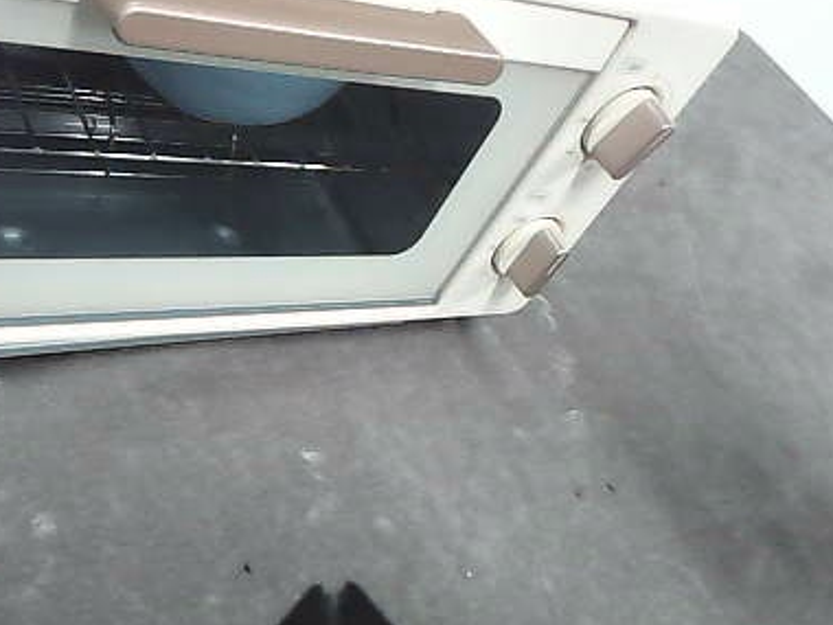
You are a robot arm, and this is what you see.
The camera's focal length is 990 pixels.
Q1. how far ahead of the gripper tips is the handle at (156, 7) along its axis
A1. 0.169 m along the approach axis.

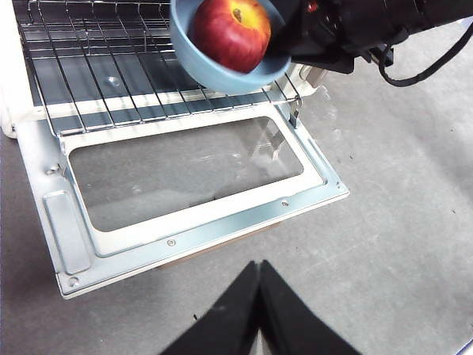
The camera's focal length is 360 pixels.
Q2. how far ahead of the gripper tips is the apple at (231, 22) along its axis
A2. 0.218 m along the approach axis.

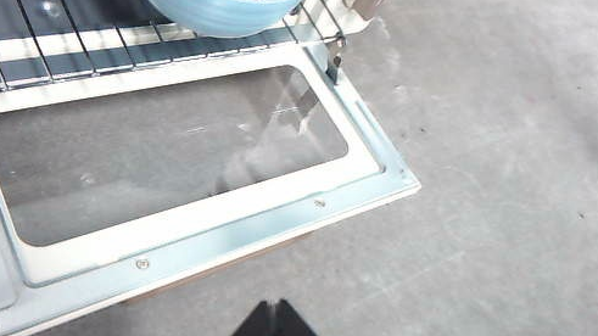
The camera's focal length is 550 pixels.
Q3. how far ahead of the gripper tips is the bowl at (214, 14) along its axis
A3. 0.220 m along the approach axis.

